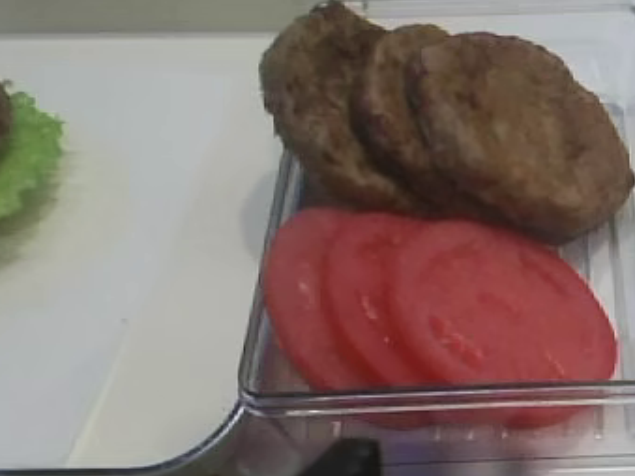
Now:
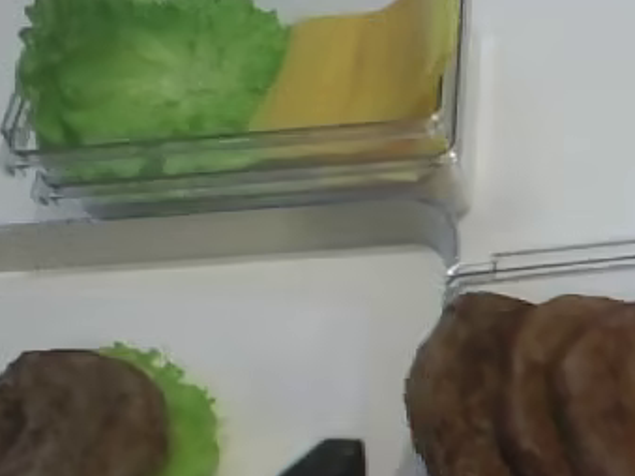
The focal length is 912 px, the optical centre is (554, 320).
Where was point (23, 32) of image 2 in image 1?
out of view
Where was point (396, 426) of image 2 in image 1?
[252, 167]
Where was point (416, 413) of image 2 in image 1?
[269, 71]
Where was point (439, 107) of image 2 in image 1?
out of view
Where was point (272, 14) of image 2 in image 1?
out of view
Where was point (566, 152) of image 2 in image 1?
out of view
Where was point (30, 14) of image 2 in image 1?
out of view
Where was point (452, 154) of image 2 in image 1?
out of view
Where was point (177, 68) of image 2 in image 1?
out of view
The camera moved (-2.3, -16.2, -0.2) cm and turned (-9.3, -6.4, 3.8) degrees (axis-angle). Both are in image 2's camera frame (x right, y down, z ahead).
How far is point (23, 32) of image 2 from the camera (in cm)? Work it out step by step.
In image 1: out of view, so can't triangulate
Depth ≈ 39.6 cm
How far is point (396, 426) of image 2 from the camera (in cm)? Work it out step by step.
In image 1: (252, 167)
Lens distortion: small
Without the rotation = (252, 167) rotated by (9.3, 6.4, -3.8) degrees = (338, 34)
Disparity in y = 34 - 426 = -392 px
Pixels from centre = 34 - 320 = -286 px
Depth = (focal length × move down - pixels from centre × move ahead) / disparity = (912 × (-16.2) - (-286) × (-0.2)) / (-392) = (-14774.4 - 57.2) / (-392) = -14831.6 / (-392) = 37.8 cm
